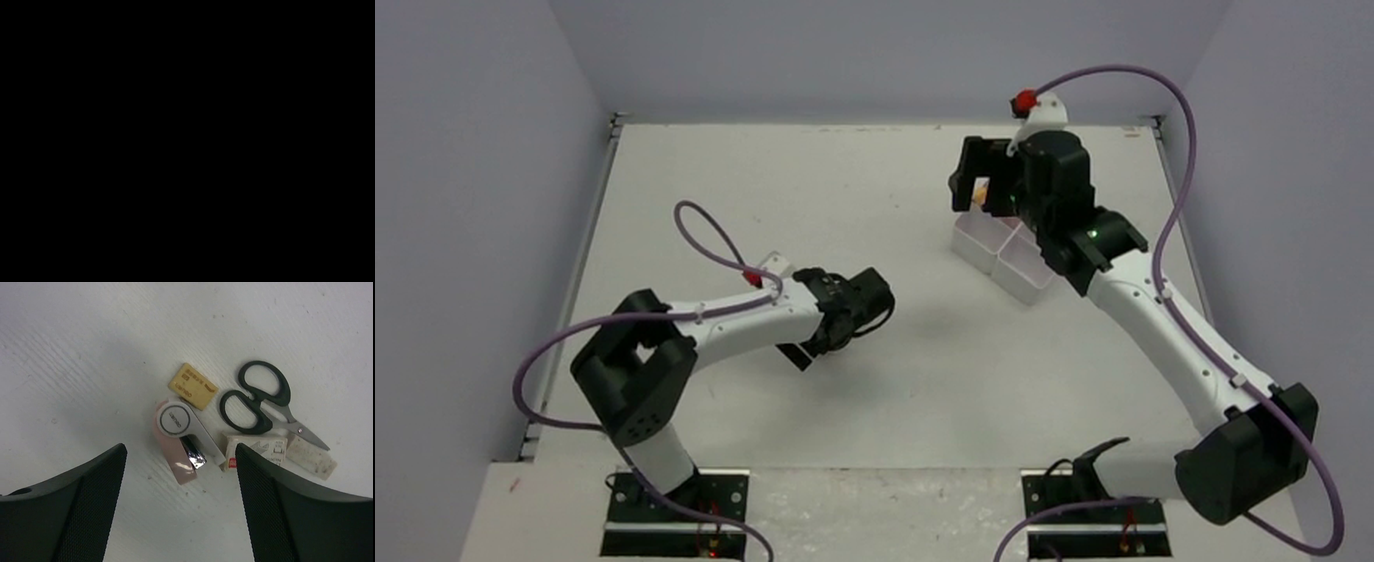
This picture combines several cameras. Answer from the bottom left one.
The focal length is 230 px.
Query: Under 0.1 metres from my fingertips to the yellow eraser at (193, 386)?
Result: yes
